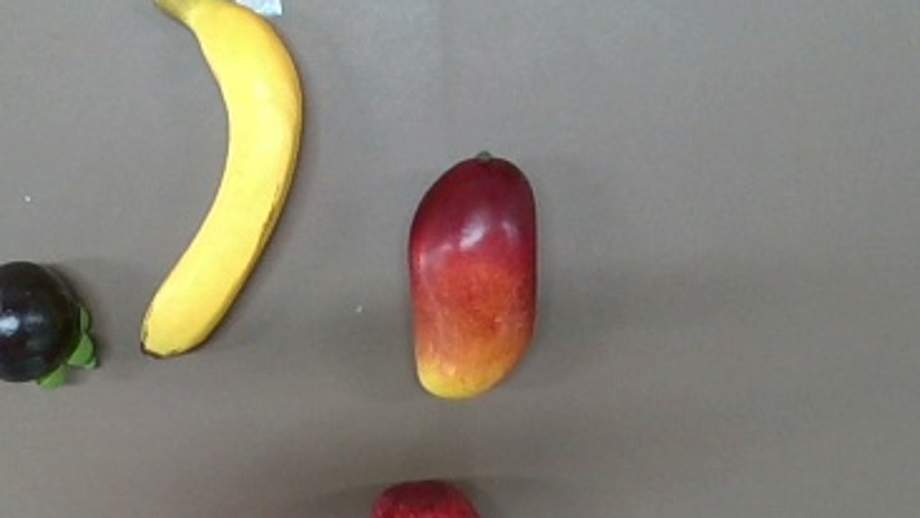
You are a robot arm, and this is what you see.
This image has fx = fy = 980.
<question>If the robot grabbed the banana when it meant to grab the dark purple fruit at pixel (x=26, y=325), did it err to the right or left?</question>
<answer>Right.</answer>
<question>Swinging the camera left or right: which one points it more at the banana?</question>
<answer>Left.</answer>
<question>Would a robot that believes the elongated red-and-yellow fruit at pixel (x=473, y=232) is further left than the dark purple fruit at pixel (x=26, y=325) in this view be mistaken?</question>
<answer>Yes.</answer>
